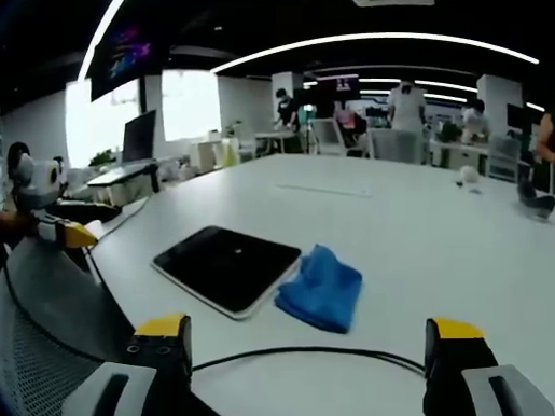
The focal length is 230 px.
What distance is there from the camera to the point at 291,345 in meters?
0.200

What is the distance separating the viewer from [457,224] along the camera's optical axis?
384 millimetres

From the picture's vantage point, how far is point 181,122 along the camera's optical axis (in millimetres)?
4685

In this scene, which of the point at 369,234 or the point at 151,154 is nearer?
the point at 369,234

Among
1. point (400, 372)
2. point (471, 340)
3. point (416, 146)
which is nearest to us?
point (471, 340)

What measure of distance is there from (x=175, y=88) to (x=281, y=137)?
2.909 m

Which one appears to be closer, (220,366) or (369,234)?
(220,366)

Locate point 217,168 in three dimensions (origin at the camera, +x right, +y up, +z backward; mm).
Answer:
(-1309, 852, -4759)

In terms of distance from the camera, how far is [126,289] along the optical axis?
293 mm

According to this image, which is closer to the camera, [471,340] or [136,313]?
[471,340]

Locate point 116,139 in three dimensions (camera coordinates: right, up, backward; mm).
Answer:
(-3183, 1366, -3513)

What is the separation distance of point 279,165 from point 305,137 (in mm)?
3553

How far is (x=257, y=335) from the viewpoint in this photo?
21.6 cm

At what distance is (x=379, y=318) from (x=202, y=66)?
613.7 cm

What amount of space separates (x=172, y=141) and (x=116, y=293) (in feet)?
16.691

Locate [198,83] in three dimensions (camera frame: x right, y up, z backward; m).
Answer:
(-2.001, 3.075, -4.796)

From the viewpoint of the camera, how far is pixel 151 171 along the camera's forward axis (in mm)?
1042

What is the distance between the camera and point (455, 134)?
246.7 cm

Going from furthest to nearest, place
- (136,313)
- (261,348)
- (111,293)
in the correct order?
(111,293) → (136,313) → (261,348)

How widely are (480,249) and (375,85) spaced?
20.808 feet

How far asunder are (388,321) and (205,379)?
0.203 metres

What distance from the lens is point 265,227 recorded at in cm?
45.7

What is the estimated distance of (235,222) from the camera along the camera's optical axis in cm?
49.6
